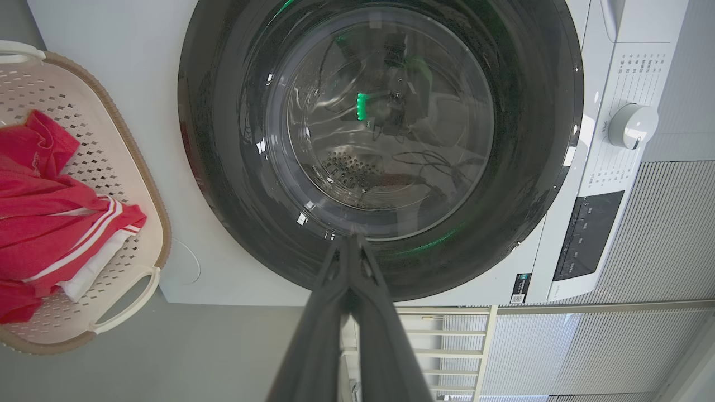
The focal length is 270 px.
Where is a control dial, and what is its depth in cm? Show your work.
Pixel: (634, 123)
Opposite edges: (627, 148), (638, 104)
Apparent span = sqrt((638 - 627)^2 + (148 - 104)^2) = 45 px
Physical span: about 4.7 cm
Distance from the camera = focal length * physical span / apparent span = 270 * 4.7 / 45 = 28.2 cm
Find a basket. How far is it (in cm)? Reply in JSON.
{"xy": [113, 159], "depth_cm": 34.0}
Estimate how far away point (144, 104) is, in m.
0.338
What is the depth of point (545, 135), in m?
0.273
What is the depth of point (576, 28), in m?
0.253
